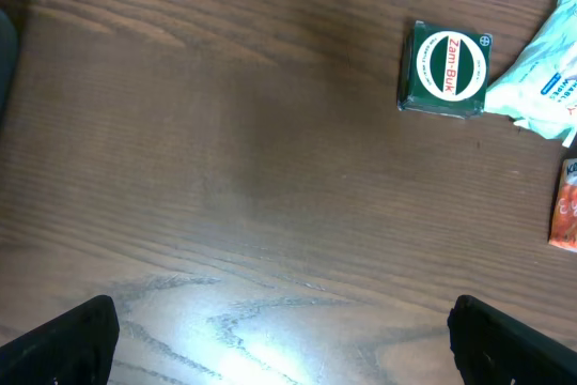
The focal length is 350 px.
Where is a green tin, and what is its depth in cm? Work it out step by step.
Location: (445, 60)
Edges: (439, 113), (449, 29)
Size in pixels = sqrt((449 - 439)^2 + (113 - 29)^2) = 85 px
True size ≈ 6.4 cm
Depth = focal length * true size / size in pixels = 350 * 6.4 / 85 = 26.4 cm
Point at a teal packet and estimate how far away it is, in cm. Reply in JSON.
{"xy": [571, 54], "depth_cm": 26.3}
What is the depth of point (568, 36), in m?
0.27
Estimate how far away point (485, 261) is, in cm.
28.1
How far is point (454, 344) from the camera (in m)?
0.09
